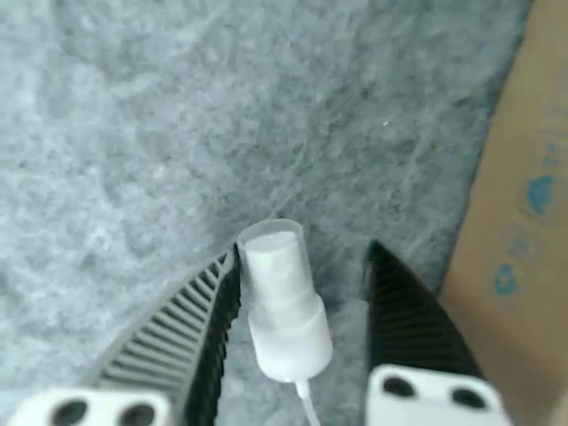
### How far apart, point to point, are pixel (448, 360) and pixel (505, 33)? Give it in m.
About 0.076 m, straight-line.

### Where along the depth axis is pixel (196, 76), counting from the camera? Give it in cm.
About 9.7 cm from the camera.

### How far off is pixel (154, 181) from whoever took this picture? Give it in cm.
Looks like 10.7 cm.

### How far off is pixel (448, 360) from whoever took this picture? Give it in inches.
It's about 3.4 in away.

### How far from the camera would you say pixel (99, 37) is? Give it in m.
0.094 m, roughly.

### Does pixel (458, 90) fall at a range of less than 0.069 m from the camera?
no

